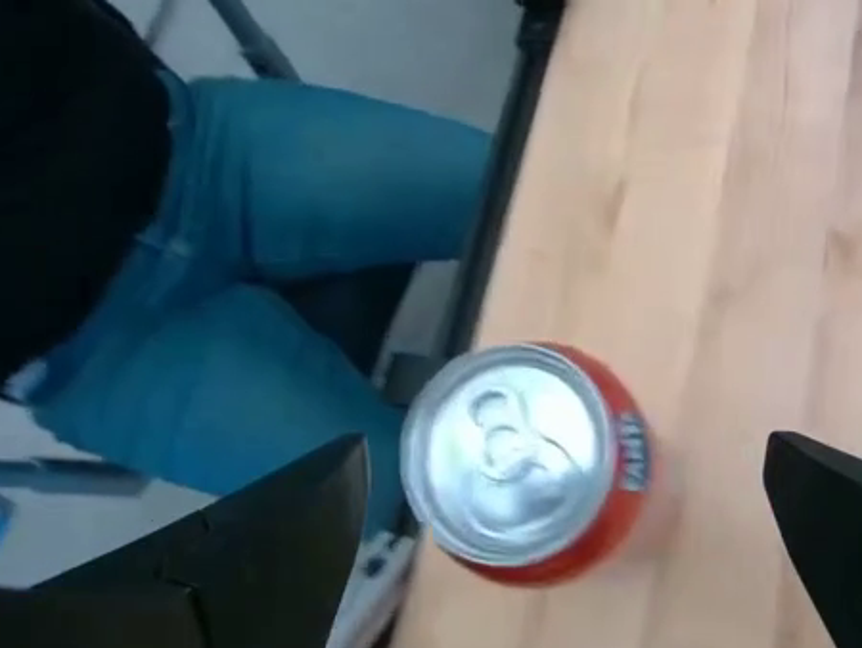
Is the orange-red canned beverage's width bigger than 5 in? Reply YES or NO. NO
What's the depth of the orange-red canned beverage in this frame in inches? ~5.7 in
